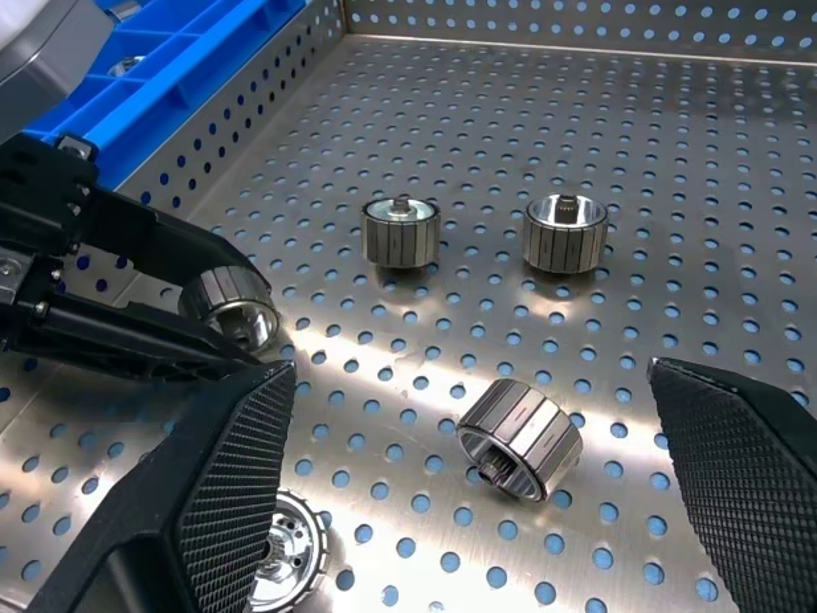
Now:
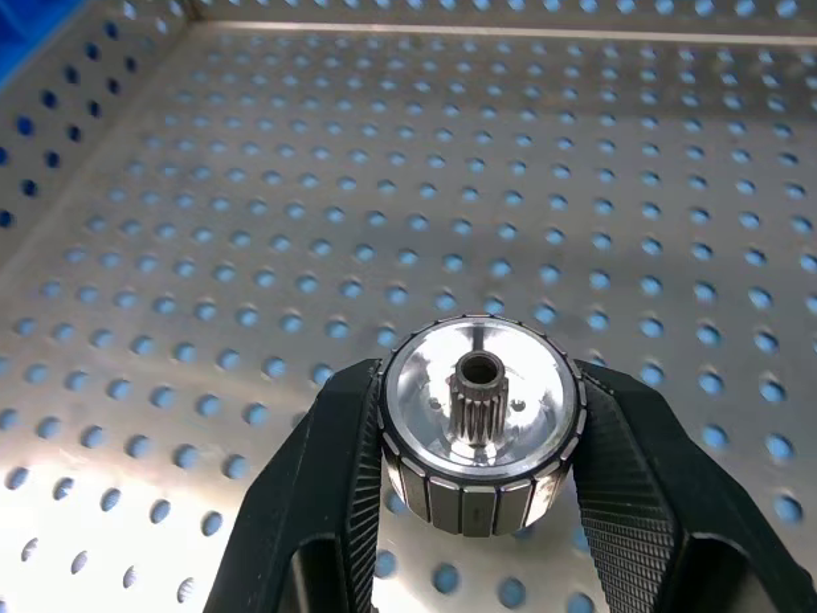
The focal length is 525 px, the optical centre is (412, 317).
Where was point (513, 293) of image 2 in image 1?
[533, 190]
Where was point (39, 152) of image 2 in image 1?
[261, 99]
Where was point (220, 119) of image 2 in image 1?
[360, 93]
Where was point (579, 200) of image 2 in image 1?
[580, 147]
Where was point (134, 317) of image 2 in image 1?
[312, 189]
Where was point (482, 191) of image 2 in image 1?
[521, 140]
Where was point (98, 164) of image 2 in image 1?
[286, 113]
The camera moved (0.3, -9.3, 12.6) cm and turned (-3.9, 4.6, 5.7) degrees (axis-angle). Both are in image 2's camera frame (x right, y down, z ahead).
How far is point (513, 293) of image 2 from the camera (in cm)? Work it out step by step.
Match in image 1: (533, 190)
Lens distortion: small
Corrected for the turn = (533, 190) rotated by (3.9, -4.6, -5.7) degrees = (476, 144)
Shift in y = 144 - 293 = -149 px
Pixels from centre = 144 - 317 = -173 px
Depth = (focal length × move down - pixels from centre × move ahead) / shift = (525 × (-9.3) - (-173) × 12.6) / (-149) = (-4882.5 - (-2179.8)) / (-149) = -2702.7 / (-149) = 18.1 cm
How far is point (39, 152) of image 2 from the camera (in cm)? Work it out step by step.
Match in image 1: (261, 99)
Lens distortion: small
Corrected for the turn = (261, 99) rotated by (3.9, -4.6, -5.7) degrees = (184, 68)
Shift in x = 184 - 39 = 145 px
Pixels from centre = 184 - 412 = -228 px
Depth = (focal length × move right - pixels from centre × move ahead) / shift = (525 × 0.3 - (-228) × 12.6) / 145 = (157.5 - (-2872.8)) / 145 = 3030.3 / 145 = 20.9 cm
